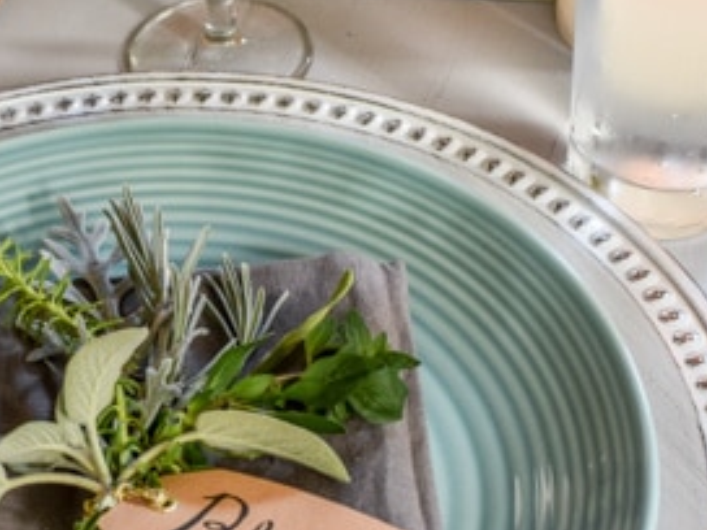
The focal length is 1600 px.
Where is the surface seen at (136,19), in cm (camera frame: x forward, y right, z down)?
(86, -12, -13)

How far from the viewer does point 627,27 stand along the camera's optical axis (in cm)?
69

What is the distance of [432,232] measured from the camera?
672 millimetres

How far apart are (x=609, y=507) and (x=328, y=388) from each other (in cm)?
11

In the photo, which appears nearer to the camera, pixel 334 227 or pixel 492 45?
pixel 334 227

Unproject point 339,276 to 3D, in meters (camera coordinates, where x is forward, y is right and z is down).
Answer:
(0.63, -0.01, 0.00)

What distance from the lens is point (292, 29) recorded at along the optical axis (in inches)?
33.2

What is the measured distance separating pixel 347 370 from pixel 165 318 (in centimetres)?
8

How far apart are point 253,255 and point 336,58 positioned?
0.58 feet

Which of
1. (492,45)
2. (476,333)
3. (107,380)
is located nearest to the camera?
(107,380)

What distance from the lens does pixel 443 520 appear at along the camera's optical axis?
1.91 feet

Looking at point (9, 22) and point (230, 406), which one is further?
point (9, 22)

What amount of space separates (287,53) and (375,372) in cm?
31

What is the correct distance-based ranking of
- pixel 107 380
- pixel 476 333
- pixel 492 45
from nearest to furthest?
pixel 107 380 → pixel 476 333 → pixel 492 45

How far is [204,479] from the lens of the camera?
0.56 m

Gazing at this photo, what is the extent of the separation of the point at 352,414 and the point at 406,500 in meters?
0.04

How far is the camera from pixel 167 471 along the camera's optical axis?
1.84 feet

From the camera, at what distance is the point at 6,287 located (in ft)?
1.99

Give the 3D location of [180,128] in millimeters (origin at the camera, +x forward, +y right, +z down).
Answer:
(700, -75, -60)

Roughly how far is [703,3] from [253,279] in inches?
8.3

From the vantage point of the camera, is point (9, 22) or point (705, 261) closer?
point (705, 261)

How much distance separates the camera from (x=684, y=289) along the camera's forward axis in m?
0.66

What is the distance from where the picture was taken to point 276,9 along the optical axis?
0.86 m
